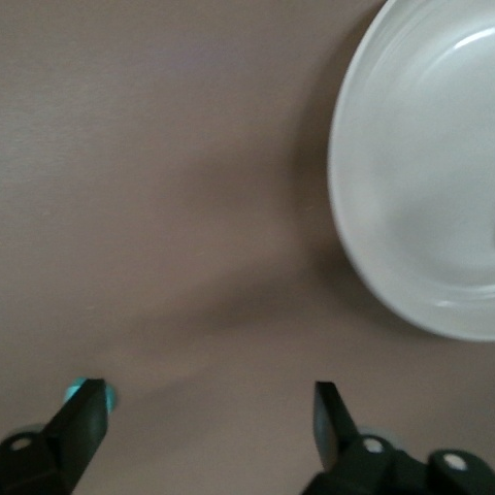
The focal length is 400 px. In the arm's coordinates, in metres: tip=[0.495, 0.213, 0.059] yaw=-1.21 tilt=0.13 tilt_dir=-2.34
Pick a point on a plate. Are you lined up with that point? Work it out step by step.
Plate: at (449, 131)
Going straight down, the gripper lands at: (212, 329)
Offset right in the image ≈ 0.123 m
Offset up in the image ≈ 0.105 m
Image right, in the arm's axes = (cos(yaw), sin(yaw)) = (cos(-1.21), sin(-1.21)) = (0.353, -0.936)
Image up, in the arm's axes = (-sin(yaw), cos(yaw)) = (0.936, 0.353)
Move = offset right × image right + offset up × image up = 0.123 × (0.353, -0.936) + 0.105 × (0.936, 0.353) = (0.142, -0.078) m
New position = tip + move = (0.495, 0.213) + (0.142, -0.078) = (0.637, 0.135) m
Distance to move = √(0.142² + (-0.078)²) = 0.162 m
Lined up (within 0.02 m)? 0.162 ≥ 0.02, so no
